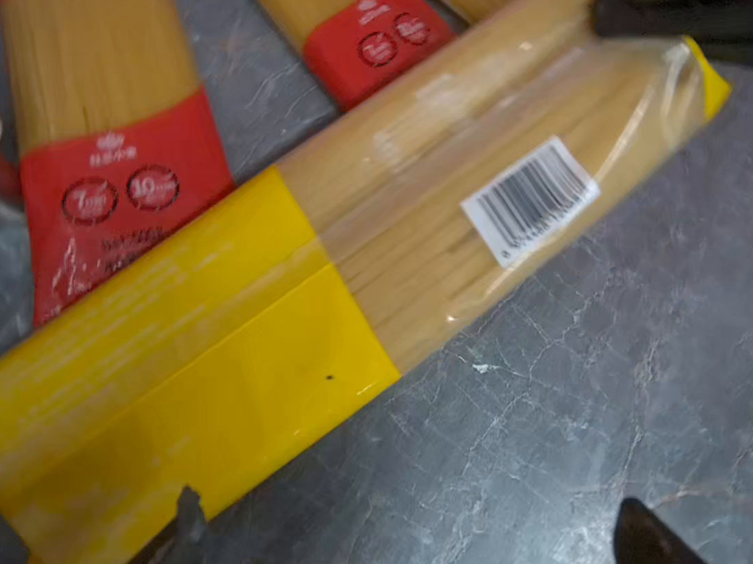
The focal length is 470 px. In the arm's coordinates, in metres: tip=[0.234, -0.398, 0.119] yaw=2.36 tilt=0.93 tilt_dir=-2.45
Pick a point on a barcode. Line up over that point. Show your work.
Barcode: pixel (537, 195)
Going straight down, the gripper lands at: (372, 520)
Offset right in the image ≈ 0.046 m
Offset up in the image ≈ 0.090 m
Image right, in the arm's axes = (cos(yaw), sin(yaw)) = (cos(2.36), sin(2.36)) = (-0.710, 0.704)
Image up, in the arm's axes = (-sin(yaw), cos(yaw)) = (-0.704, -0.710)
Move = offset right × image right + offset up × image up = 0.046 × (-0.710, 0.704) + 0.090 × (-0.704, -0.710) = (-0.096, -0.032) m
Goal = tip + move = (0.234, -0.398) + (-0.096, -0.032) = (0.138, -0.430) m
Length of the move = √((-0.096)² + (-0.032)²) = 0.101 m
Lined up already (within 0.02 m)? 0.101 ≥ 0.02, so no
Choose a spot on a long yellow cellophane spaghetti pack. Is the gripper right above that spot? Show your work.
Long yellow cellophane spaghetti pack: pixel (175, 388)
Going straight down, the gripper lands at: (372, 520)
Offset right in the image ≈ -0.068 m
Offset up in the image ≈ 0.038 m
Image right, in the arm's axes = (cos(yaw), sin(yaw)) = (cos(2.36), sin(2.36)) = (-0.710, 0.704)
Image up, in the arm's axes = (-sin(yaw), cos(yaw)) = (-0.704, -0.710)
Move = offset right × image right + offset up × image up = -0.068 × (-0.710, 0.704) + 0.038 × (-0.704, -0.710) = (0.022, -0.075) m
Goal = tip + move = (0.234, -0.398) + (0.022, -0.075) = (0.256, -0.473) m
Length of the move = √(0.022² + (-0.075)²) = 0.078 m
Lined up (within 0.02 m)? 0.078 ≥ 0.02, so no
